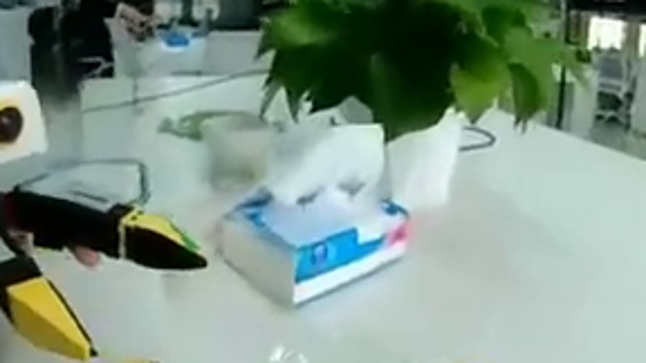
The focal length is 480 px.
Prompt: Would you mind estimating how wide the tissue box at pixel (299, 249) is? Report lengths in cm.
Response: Something like 8.0 centimeters.

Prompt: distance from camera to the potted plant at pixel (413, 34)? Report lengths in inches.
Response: Its depth is about 17.6 inches.

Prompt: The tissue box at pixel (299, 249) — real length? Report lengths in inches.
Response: Approximately 6.3 inches.

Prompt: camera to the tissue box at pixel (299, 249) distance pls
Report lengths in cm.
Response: It's 34.2 centimeters away.

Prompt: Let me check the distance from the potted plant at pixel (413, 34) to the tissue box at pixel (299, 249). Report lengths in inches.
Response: ~9.3 inches

